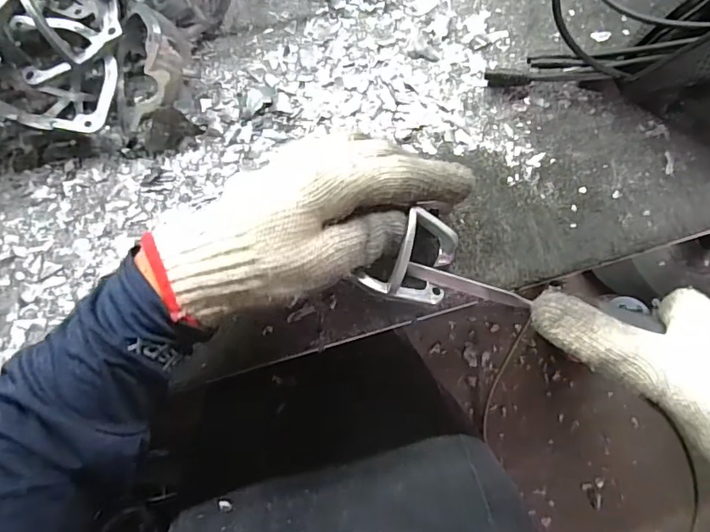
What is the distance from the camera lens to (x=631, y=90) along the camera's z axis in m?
0.340

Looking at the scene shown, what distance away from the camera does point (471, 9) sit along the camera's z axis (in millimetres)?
389

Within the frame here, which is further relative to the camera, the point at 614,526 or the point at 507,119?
the point at 614,526

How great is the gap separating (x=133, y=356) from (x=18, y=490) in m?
0.070

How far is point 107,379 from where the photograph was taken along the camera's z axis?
0.262m

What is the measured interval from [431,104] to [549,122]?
9.3 centimetres

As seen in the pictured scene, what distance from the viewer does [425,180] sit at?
281 millimetres

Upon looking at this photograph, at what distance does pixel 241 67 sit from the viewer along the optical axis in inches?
15.47

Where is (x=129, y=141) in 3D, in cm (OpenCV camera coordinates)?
(-17.0, -9.8, 38.5)

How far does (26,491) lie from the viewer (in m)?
0.251

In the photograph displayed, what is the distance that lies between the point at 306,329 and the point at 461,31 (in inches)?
10.55

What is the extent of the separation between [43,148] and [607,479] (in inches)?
43.91

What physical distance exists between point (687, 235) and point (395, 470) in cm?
31.6

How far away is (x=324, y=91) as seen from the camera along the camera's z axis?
1.251 feet

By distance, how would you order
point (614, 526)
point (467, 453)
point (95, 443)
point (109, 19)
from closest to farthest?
point (95, 443) → point (109, 19) → point (467, 453) → point (614, 526)

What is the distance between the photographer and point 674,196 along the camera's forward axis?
0.343 m

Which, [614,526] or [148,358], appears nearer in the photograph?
[148,358]

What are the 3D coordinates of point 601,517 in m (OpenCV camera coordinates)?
(0.498, 0.495, 1.005)

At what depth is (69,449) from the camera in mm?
255

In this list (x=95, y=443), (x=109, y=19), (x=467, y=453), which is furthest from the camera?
(x=467, y=453)

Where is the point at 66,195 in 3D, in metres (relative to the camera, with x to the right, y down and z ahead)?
(-0.211, -0.055, 0.382)

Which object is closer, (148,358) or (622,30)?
(148,358)
